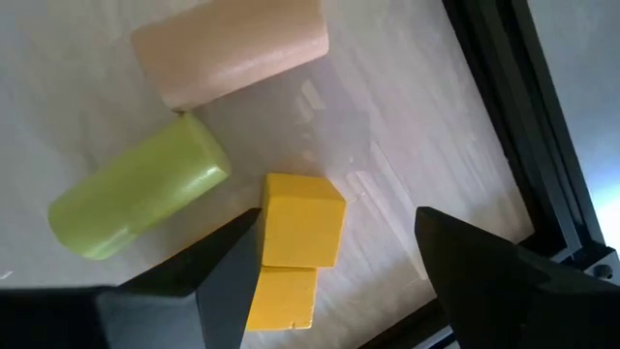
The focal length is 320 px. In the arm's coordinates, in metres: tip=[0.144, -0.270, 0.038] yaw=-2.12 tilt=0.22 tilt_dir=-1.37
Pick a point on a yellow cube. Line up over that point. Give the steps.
Yellow cube: at (301, 220)
Spot straight below the gripper: (328, 213)
Error right in the picture ≈ -0.011 m
Error up in the picture ≈ -0.002 m
Picture right, in the arm's axes = (cos(yaw), sin(yaw)) = (cos(-2.12), sin(-2.12)) = (-0.522, -0.853)
Picture up, in the arm's axes = (-sin(yaw), cos(yaw)) = (0.853, -0.522)
Move = error right · picture right + error up · picture up = -0.011 · (-0.522, -0.853) + (-0.002) · (0.853, -0.522) = (0.004, 0.010) m
Target = tip + move = (0.144, -0.270) + (0.004, 0.010) = (0.148, -0.260) m
Distance to move = √(0.004² + 0.010²) = 0.011 m
Lined up before moving (within 0.02 m)? 0.011 < 0.02, so yes
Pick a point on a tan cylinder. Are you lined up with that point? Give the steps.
Tan cylinder: at (228, 48)
Spot straight below the gripper: (328, 213)
Error right in the picture ≈ -0.036 m
Error up in the picture ≈ 0.060 m
Picture right, in the arm's axes = (cos(yaw), sin(yaw)) = (cos(-2.12), sin(-2.12)) = (-0.522, -0.853)
Picture up, in the arm's axes = (-sin(yaw), cos(yaw)) = (0.853, -0.522)
Move = error right · picture right + error up · picture up = -0.036 · (-0.522, -0.853) + 0.060 · (0.853, -0.522) = (0.070, -0.001) m
Target = tip + move = (0.144, -0.270) + (0.070, -0.001) = (0.214, -0.271) m
Distance to move = √(0.070² + (-0.001)²) = 0.070 m
Lined up (within 0.02 m)? 0.070 ≥ 0.02, so no
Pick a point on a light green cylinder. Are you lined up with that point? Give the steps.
Light green cylinder: at (136, 202)
Spot straight below the gripper: (328, 213)
Error right in the picture ≈ -0.070 m
Error up in the picture ≈ 0.007 m
Picture right, in the arm's axes = (cos(yaw), sin(yaw)) = (cos(-2.12), sin(-2.12)) = (-0.522, -0.853)
Picture up, in the arm's axes = (-sin(yaw), cos(yaw)) = (0.853, -0.522)
Move = error right · picture right + error up · picture up = -0.070 · (-0.522, -0.853) + 0.007 · (0.853, -0.522) = (0.043, 0.056) m
Target = tip + move = (0.144, -0.270) + (0.043, 0.056) = (0.187, -0.214) m
Distance to move = √(0.043² + 0.056²) = 0.071 m
Lined up (within 0.02 m)? 0.071 ≥ 0.02, so no
